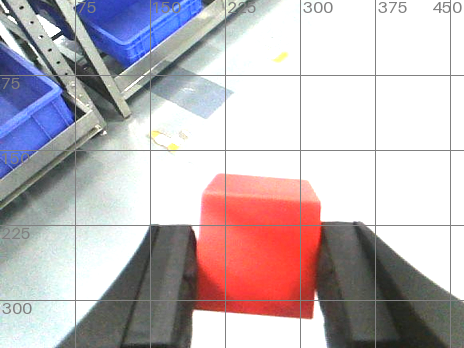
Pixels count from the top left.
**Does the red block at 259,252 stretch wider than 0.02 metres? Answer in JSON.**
{"answer": true}

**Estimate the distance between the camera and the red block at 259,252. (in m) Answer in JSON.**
{"answer_m": 0.102}

